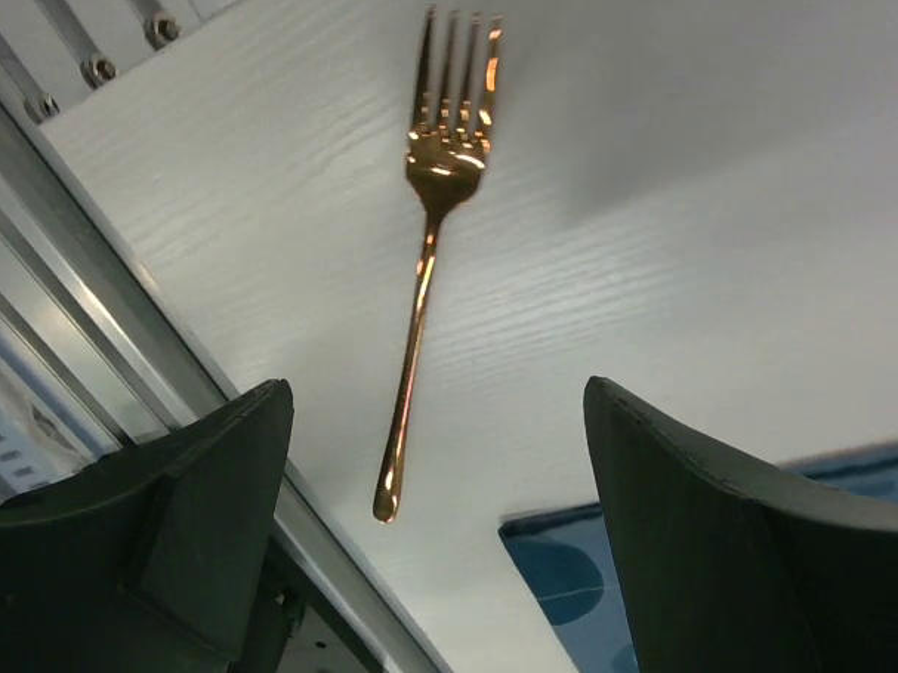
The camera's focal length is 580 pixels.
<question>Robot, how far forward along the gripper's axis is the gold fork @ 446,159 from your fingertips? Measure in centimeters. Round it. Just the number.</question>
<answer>6</answer>
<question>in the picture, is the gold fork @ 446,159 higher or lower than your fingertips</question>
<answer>higher</answer>
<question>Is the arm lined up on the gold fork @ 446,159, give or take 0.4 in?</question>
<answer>no</answer>
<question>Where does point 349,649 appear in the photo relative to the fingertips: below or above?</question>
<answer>below</answer>
